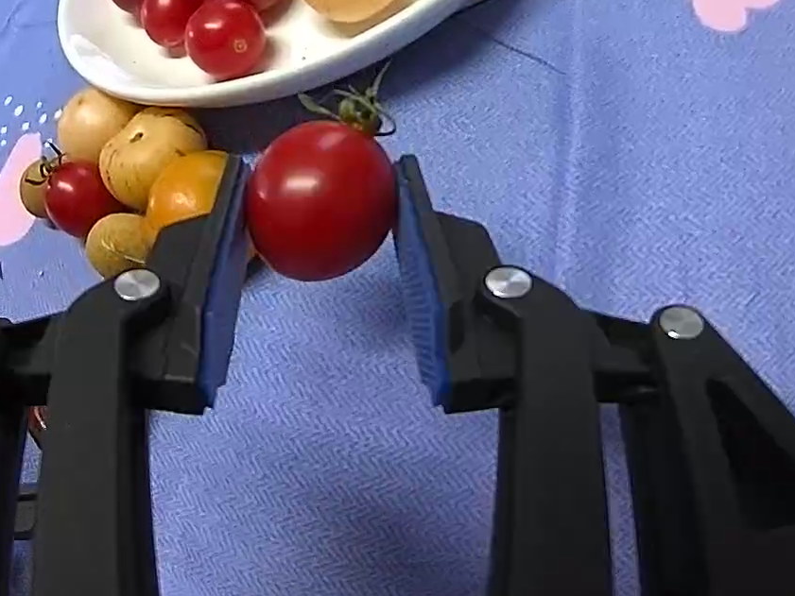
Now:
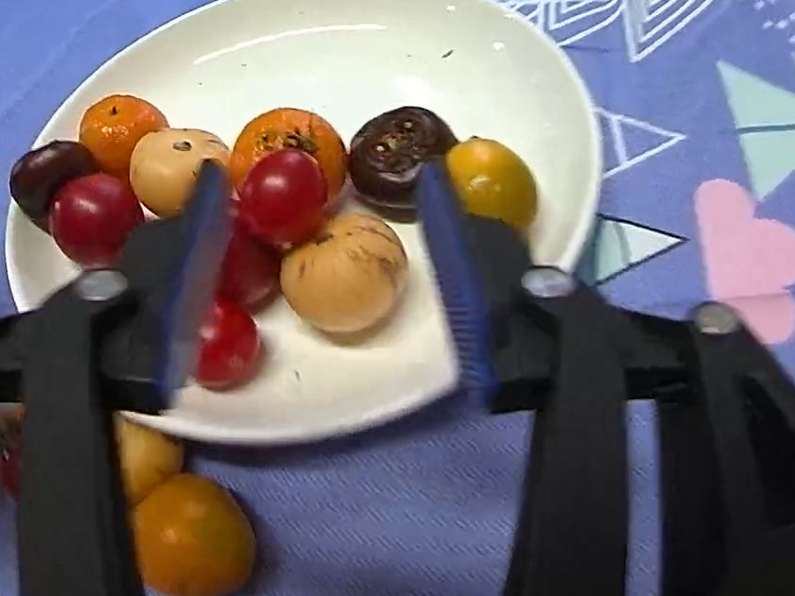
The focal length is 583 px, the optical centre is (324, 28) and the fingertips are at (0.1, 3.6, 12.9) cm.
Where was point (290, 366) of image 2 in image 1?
[298, 54]
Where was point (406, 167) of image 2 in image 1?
out of view
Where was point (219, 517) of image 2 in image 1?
[230, 173]
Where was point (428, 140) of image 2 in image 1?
out of view
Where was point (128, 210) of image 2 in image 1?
out of view
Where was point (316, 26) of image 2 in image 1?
out of view
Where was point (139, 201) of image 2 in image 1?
out of view
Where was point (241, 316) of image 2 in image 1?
[248, 15]
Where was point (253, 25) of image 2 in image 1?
out of view
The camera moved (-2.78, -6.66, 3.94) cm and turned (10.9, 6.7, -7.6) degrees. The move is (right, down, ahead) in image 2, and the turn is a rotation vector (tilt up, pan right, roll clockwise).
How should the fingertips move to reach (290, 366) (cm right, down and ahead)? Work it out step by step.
Match in image 1: (298, 54)
Lens distortion: too large to triangulate
Depth ≈ 17.5 cm
Right of the camera ≈ -1.2 cm
Down from the camera ≈ 11.6 cm
From the fingertips = (right, down, depth) − fingertips = (-1.2, 11.6, 17.5) − (0.1, 3.6, 12.9) = (-1.3, 8.0, 4.6) cm
Would closing now pinch that exact spot? no
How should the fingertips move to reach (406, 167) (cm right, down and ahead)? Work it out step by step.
Match in image 1: out of view, so can't triangulate
Depth ≈ 21.1 cm
Right of the camera ≈ 3.1 cm
Down from the camera ≈ 5.2 cm
From the fingertips = (right, down, depth) − fingertips = (3.1, 5.2, 21.1) − (0.1, 3.6, 12.9) = (3.0, 1.6, 8.2) cm
Would closing now pinch that exact spot? no
